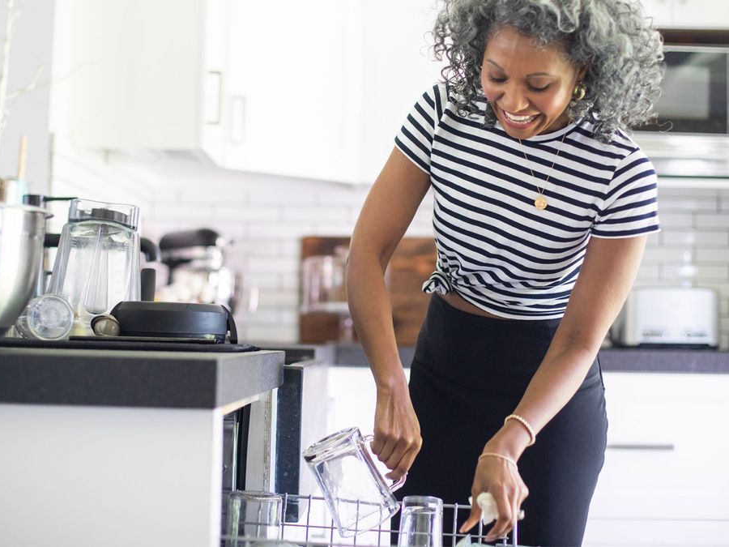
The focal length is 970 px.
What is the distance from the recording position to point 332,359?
99.3 inches

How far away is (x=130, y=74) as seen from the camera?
2475 mm

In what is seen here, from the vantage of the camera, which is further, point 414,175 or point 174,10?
point 174,10

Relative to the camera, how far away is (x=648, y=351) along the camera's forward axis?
8.42 feet

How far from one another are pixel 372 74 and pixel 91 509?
2.25m

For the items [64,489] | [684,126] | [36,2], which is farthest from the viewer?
[684,126]

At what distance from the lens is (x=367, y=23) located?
9.49 ft

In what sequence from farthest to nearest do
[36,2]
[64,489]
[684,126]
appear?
1. [684,126]
2. [36,2]
3. [64,489]

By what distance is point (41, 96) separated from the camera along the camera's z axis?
2337mm

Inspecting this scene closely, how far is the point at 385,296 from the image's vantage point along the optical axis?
1276mm

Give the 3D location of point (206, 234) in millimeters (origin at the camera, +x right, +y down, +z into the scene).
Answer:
(-454, -111, 2791)

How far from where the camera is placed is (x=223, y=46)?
2.52 m

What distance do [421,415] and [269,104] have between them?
142cm

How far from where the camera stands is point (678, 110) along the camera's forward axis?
2.82 m

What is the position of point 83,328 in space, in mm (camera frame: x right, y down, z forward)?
(-370, 73, 1282)

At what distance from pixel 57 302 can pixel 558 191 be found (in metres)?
0.65

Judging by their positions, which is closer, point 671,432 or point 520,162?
point 520,162

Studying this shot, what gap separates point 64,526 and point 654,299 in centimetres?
231

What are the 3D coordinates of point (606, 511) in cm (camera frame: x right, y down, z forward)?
(63, 62, 252)

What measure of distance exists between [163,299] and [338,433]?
1.72 m

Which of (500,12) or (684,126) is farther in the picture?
(684,126)

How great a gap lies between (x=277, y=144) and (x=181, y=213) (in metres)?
0.60

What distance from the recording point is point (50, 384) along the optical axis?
0.78 metres
